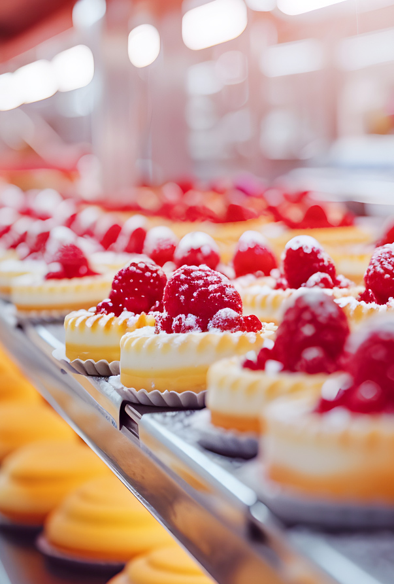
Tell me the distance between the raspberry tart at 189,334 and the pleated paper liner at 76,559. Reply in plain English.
roughly 29.1 cm
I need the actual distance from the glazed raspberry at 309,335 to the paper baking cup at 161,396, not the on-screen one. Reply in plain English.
Estimated: 10.8 cm.
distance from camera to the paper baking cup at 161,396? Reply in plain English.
50.8 cm or so.
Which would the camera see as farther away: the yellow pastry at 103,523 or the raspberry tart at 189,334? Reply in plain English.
The yellow pastry is the more distant one.
